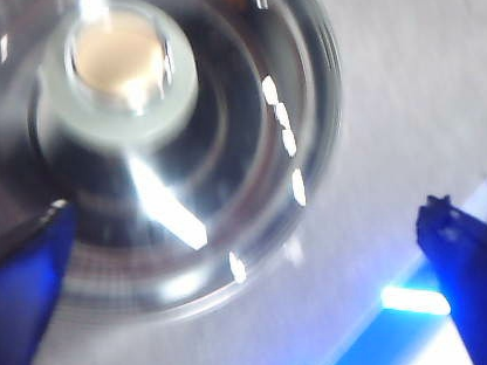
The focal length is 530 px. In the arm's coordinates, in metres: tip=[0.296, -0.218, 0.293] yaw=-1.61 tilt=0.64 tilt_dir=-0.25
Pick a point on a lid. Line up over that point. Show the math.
Lid: pixel (101, 45)
Where the gripper would land: (194, 241)
Offset right in the picture ≈ -0.052 m
Offset up in the picture ≈ 0.081 m
Picture right, in the arm's axes = (cos(yaw), sin(yaw)) = (cos(-1.61), sin(-1.61)) = (-0.039, -0.999)
Picture up, in the arm's axes = (-sin(yaw), cos(yaw)) = (0.999, -0.039)
Move = offset right × picture right + offset up × picture up = -0.052 × (-0.039, -0.999) + 0.081 × (0.999, -0.039) = (0.083, 0.049) m
Goal = tip + move = (0.296, -0.218) + (0.083, 0.049) = (0.379, -0.169) m
Distance to move = √(0.083² + 0.049²) = 0.096 m
Lined up before moving (within 0.02 m)? 0.096 ≥ 0.02, so no
